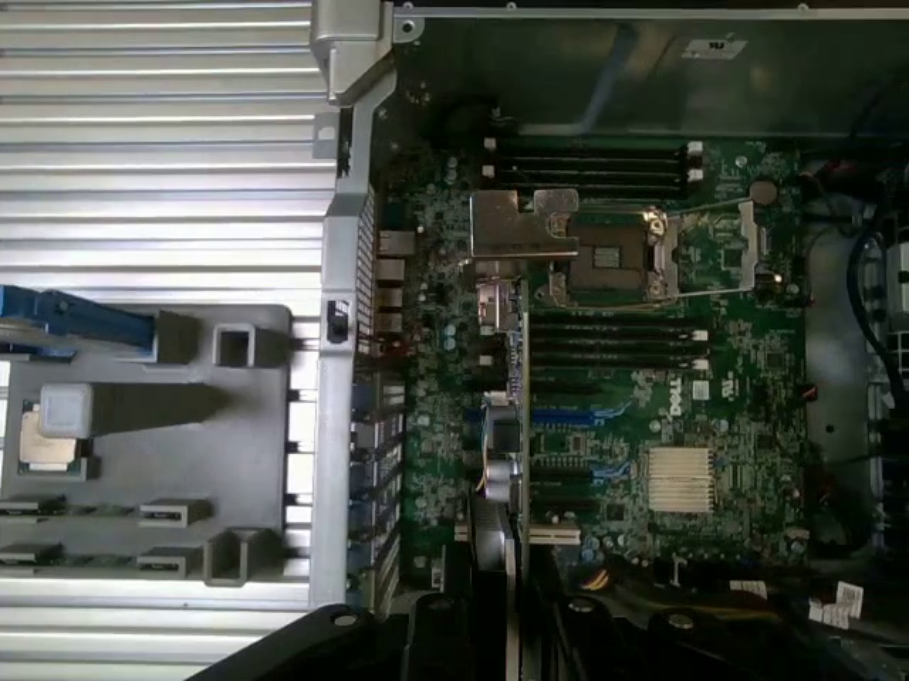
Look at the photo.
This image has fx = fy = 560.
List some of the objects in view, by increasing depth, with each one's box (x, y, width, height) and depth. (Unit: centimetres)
- blue plastic part: [0, 285, 155, 67]; 30.0 cm
- blue plastic part: [591, 461, 40, 19]; 38.2 cm
- silver heat sink: [648, 447, 66, 67]; 38.4 cm
- blue plastic part: [464, 402, 168, 26]; 39.6 cm
- green computer motherboard: [382, 140, 429, 445]; 39.8 cm

